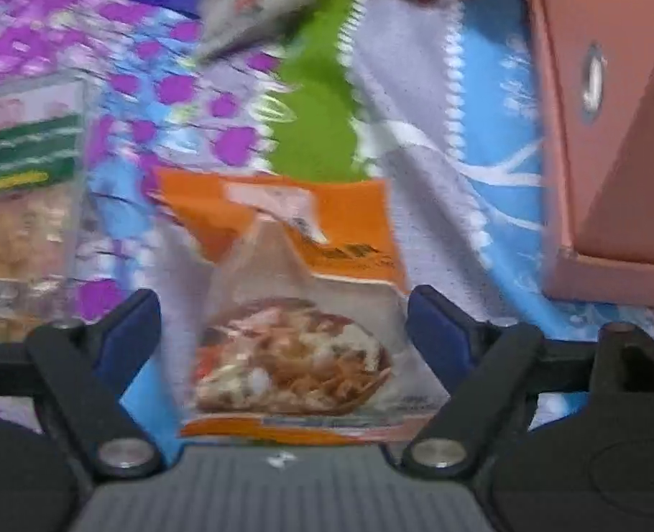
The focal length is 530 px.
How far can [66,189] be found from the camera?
0.210 m

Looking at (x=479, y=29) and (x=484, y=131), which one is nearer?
(x=484, y=131)

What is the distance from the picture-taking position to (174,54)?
0.275m

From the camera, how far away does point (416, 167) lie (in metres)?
0.208

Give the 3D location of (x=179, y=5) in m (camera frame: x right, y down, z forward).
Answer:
(-0.093, -0.163, 0.300)

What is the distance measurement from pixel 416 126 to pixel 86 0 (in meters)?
0.248

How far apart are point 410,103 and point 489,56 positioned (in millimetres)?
57

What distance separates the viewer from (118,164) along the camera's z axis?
19.7 cm

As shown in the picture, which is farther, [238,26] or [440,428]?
[238,26]

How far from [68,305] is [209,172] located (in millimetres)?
83

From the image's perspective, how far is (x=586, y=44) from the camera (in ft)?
0.511

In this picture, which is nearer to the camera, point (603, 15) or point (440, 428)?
point (440, 428)

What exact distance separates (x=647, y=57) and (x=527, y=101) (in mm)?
137

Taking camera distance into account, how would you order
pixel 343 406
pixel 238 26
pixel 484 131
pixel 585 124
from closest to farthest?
pixel 343 406
pixel 585 124
pixel 484 131
pixel 238 26

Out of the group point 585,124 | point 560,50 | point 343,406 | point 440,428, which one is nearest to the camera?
point 440,428

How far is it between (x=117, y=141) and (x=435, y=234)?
13.5cm

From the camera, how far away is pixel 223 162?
0.739 feet

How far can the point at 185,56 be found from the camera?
27.4 centimetres

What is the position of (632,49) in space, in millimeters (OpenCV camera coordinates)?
(79, -51, 111)

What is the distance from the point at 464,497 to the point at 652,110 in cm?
10.0

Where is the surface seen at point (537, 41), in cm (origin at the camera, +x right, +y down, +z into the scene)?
(10.6, -10.6, 23.2)

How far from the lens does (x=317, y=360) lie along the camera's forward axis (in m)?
0.130

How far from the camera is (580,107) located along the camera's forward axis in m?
0.163
